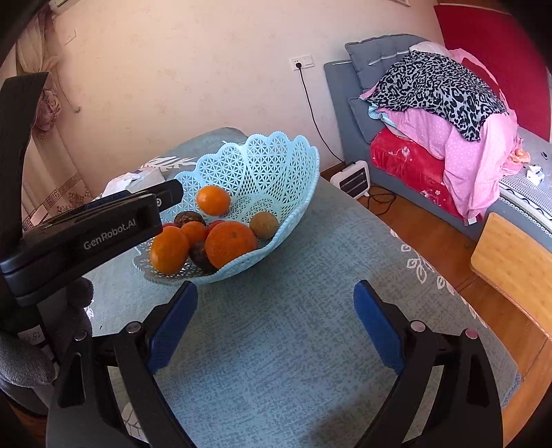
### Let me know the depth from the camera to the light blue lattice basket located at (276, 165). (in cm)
25.3cm

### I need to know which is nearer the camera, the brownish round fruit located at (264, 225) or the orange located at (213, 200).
the brownish round fruit

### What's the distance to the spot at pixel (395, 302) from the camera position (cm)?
12.4cm

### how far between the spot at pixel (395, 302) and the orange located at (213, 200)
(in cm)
20.6cm

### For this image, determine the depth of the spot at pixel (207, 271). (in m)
0.180m

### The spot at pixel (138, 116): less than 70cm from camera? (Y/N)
N

